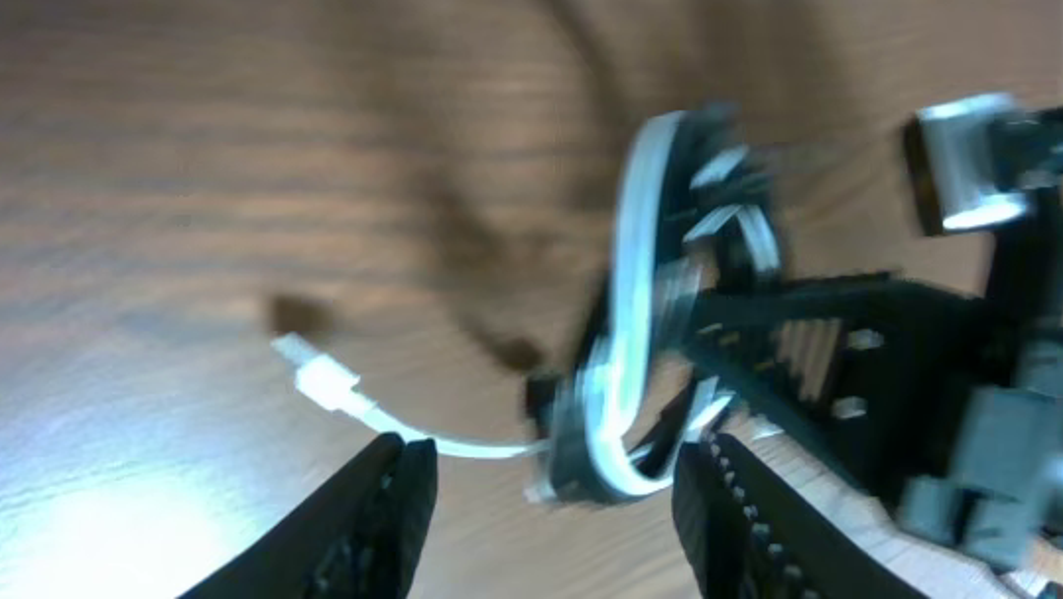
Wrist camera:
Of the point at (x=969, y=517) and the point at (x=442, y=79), the point at (x=442, y=79) is lower.
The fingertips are 14.6 centimeters off the tabletop.
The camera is 22.1 centimeters above the tabletop.
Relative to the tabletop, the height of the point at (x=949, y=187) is 13.9 centimeters.
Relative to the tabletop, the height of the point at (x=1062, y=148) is 16.4 centimeters.
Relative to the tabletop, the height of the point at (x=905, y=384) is 13.8 centimeters.
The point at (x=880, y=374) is 13.2 centimeters above the tabletop.
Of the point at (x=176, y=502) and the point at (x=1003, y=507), the point at (x=1003, y=507) is higher.
